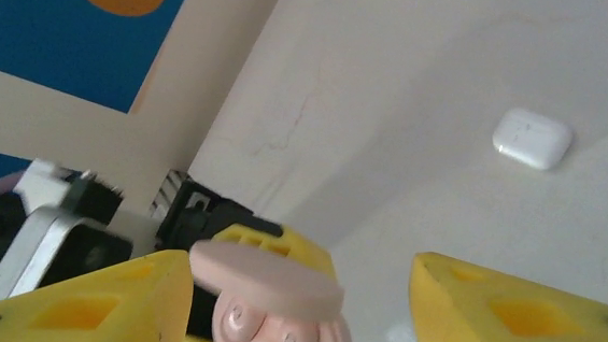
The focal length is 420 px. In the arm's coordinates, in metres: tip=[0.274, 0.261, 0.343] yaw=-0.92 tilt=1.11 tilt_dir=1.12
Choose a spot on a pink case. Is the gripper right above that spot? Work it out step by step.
Pink case: pixel (273, 308)
Going straight down, the gripper lands at: (596, 311)
Gap right in the picture ≈ -0.033 m
Gap up in the picture ≈ -0.006 m
Picture right, in the arm's axes = (cos(yaw), sin(yaw)) = (cos(-0.92), sin(-0.92)) = (0.606, -0.796)
Picture up, in the arm's axes = (-sin(yaw), cos(yaw)) = (0.796, 0.606)
Move = gap right × picture right + gap up × picture up = -0.033 × (0.606, -0.796) + (-0.006) × (0.796, 0.606) = (-0.025, 0.023) m
Target = tip + move = (0.274, 0.261) + (-0.025, 0.023) = (0.249, 0.284) m
Length of the move = √((-0.025)² + 0.023²) = 0.034 m
Lined up (within 0.02 m)? 0.034 ≥ 0.02, so no
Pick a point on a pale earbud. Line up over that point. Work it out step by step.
Pale earbud: pixel (300, 335)
Going straight down, the gripper lands at: (596, 311)
Gap right in the picture ≈ -0.045 m
Gap up in the picture ≈ -0.014 m
Picture right, in the arm's axes = (cos(yaw), sin(yaw)) = (cos(-0.92), sin(-0.92)) = (0.606, -0.796)
Picture up, in the arm's axes = (-sin(yaw), cos(yaw)) = (0.796, 0.606)
Move = gap right × picture right + gap up × picture up = -0.045 × (0.606, -0.796) + (-0.014) × (0.796, 0.606) = (-0.038, 0.027) m
Target = tip + move = (0.274, 0.261) + (-0.038, 0.027) = (0.236, 0.288) m
Length of the move = √((-0.038)² + 0.027²) = 0.047 m
Lined up already (within 0.02 m)? 0.047 ≥ 0.02, so no
